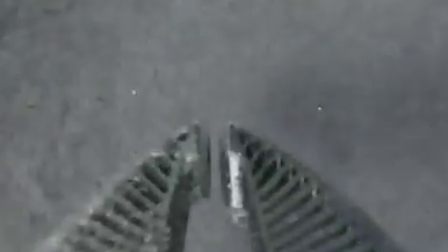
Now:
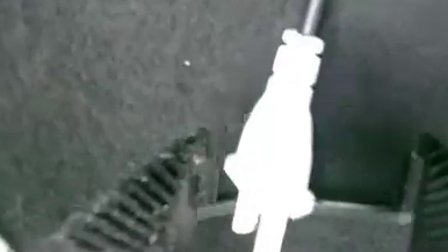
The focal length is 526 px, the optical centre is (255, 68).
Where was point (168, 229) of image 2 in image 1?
on the gripper
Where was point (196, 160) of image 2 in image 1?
on the gripper
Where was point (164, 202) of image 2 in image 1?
on the gripper
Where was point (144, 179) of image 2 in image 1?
on the gripper
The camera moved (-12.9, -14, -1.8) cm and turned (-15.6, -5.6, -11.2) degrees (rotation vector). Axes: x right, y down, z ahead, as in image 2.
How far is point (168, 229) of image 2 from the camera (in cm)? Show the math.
In image 1: it moves with the camera, so can't triangulate
Depth: about 9.6 cm
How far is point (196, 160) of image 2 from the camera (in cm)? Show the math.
In image 1: it moves with the camera, so can't triangulate
Depth: about 11.6 cm
